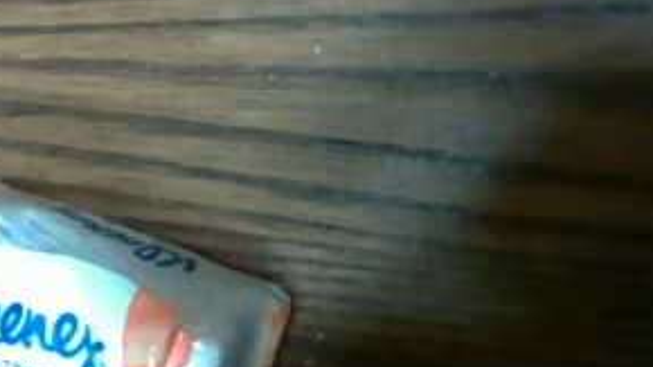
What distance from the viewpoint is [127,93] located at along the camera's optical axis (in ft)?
0.337

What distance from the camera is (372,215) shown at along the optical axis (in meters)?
0.094

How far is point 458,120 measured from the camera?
9.0cm

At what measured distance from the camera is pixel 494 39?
0.288ft

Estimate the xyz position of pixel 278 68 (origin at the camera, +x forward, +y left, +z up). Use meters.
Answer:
(0.096, 0.007, 0.014)

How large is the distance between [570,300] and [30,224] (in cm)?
7.0

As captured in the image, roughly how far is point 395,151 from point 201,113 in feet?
0.087

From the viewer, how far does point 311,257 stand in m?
0.097

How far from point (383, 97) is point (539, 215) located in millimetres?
22

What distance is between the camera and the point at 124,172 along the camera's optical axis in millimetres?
104

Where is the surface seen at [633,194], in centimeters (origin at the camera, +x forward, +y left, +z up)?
(8.5, -3.2, -0.2)

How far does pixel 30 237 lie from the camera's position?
9.5 cm

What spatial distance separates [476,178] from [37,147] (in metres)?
0.065

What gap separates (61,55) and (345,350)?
0.059 m

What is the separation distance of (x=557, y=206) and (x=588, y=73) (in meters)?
0.015

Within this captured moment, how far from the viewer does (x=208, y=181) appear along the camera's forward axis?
100mm

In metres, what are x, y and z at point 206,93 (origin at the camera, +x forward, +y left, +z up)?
(0.099, 0.016, 0.012)

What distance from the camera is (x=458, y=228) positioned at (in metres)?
0.091
